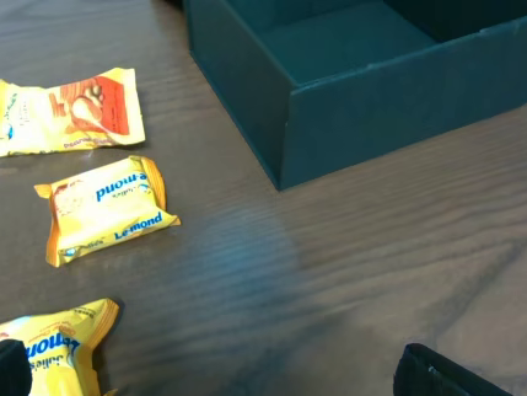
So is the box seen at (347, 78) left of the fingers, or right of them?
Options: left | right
right

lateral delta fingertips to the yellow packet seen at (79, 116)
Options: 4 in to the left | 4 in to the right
4 in to the left

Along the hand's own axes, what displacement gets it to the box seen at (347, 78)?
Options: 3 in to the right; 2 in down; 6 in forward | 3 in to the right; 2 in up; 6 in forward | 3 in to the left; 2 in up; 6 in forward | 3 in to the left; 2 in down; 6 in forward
3 in to the right; 2 in up; 6 in forward

